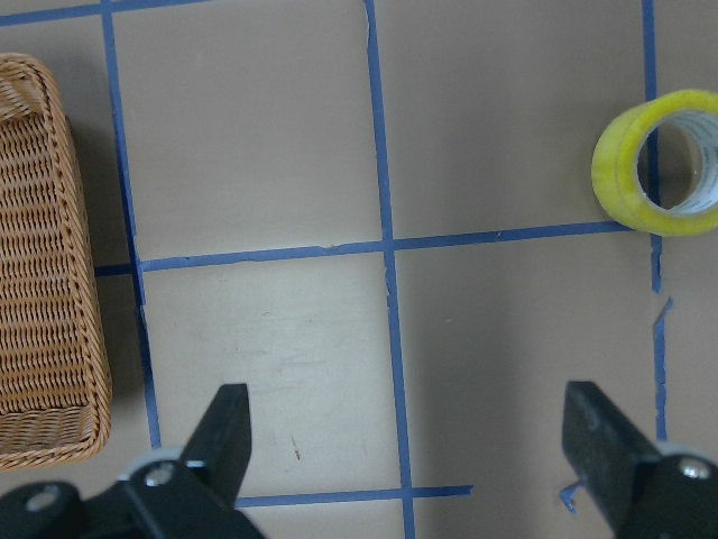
How far does the camera sit from the tape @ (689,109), in inches?
16.1 inches
Measure how far the tape sits above or below the gripper's centerline in the wrist view. [inches]
Up 4.2 inches
Looking at this frame, should the TCP go left to align with the tape?
No
